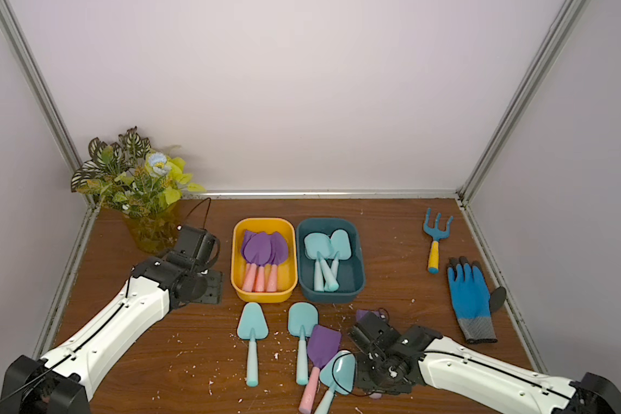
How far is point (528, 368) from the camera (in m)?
0.894
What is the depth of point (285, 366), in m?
0.891
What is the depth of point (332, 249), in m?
1.086
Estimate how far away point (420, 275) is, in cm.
104.4
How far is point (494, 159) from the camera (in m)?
1.114
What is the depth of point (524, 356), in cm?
91.0
